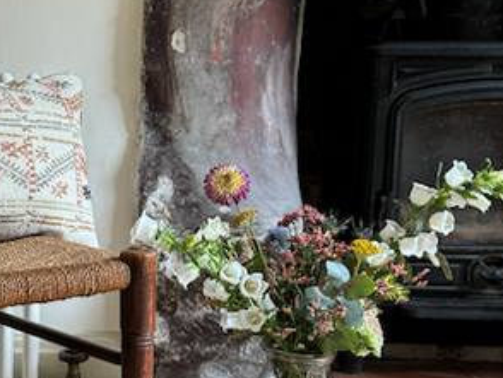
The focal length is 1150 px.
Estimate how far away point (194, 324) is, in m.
1.688
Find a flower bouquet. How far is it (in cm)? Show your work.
Location: (312, 291)
Edge pixels: (236, 336), (490, 165)
Span in pixels = sqrt((490 - 236)**2 + (336 - 165)**2) = 306 px
Physical span ~ 38.1 cm
Depth = focal length * physical span / span in pixels = 1150 * 38.1 / 306 = 143.2 cm
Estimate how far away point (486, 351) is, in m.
1.980
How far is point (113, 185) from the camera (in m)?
1.716
